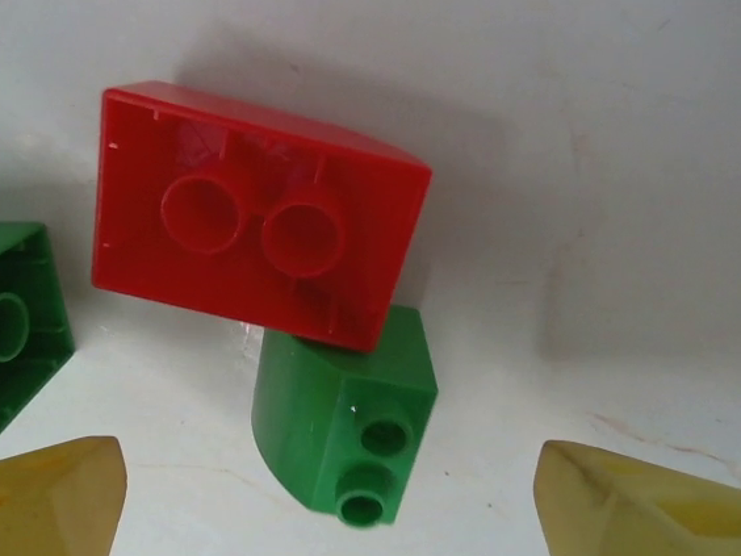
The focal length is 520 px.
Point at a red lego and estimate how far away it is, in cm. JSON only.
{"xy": [243, 212], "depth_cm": 7.9}
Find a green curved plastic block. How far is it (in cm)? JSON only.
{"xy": [340, 416], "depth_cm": 8.4}
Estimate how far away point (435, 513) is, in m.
0.132
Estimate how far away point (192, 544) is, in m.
0.142
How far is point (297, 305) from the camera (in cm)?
8.5
